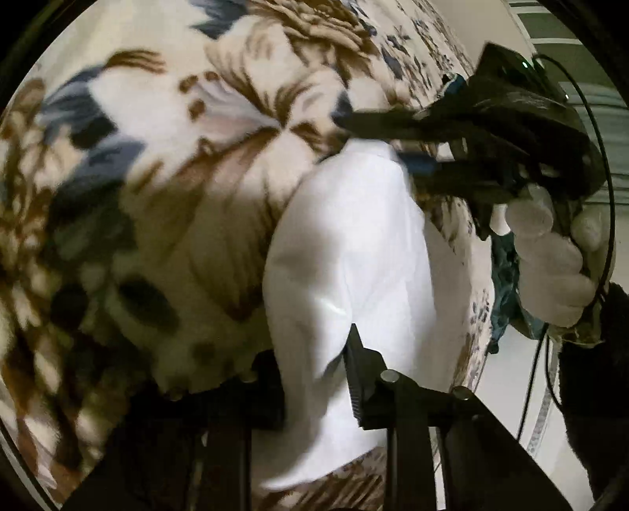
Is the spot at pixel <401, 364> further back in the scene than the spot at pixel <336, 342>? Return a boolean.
True
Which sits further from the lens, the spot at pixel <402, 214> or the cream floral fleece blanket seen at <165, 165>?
The more distant is the spot at pixel <402, 214>.
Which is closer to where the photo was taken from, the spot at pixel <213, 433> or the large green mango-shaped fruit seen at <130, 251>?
I can't find the large green mango-shaped fruit in this picture.
